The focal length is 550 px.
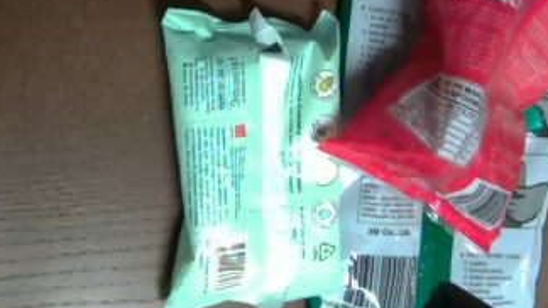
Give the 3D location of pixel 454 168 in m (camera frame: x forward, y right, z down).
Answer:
(0.229, 0.070, 0.005)

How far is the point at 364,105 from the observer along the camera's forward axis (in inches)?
9.41

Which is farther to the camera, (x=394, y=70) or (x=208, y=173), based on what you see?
(x=394, y=70)

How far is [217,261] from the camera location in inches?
9.06

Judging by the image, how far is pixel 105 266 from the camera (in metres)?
0.236

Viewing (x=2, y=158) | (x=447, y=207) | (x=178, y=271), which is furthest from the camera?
(x=447, y=207)

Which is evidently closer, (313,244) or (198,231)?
(198,231)

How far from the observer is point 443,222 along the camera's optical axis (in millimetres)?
286

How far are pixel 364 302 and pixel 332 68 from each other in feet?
0.383

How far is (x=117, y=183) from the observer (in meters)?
0.232

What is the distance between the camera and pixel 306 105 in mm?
234

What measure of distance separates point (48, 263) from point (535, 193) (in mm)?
243

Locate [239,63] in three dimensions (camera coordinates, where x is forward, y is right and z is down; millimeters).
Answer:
(218, -14, -36)

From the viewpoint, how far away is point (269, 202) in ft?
0.776

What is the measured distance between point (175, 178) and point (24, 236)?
0.068m

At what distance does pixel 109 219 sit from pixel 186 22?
0.091 m

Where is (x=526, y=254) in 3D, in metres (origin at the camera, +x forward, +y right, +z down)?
(0.308, 0.129, 0.051)

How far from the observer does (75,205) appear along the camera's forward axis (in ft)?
0.742

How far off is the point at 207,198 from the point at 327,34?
0.089m

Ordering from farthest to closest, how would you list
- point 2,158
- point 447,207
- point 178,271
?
1. point 447,207
2. point 178,271
3. point 2,158

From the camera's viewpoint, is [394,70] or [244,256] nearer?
[244,256]

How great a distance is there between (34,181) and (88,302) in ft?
0.193

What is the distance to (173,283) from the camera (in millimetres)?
236
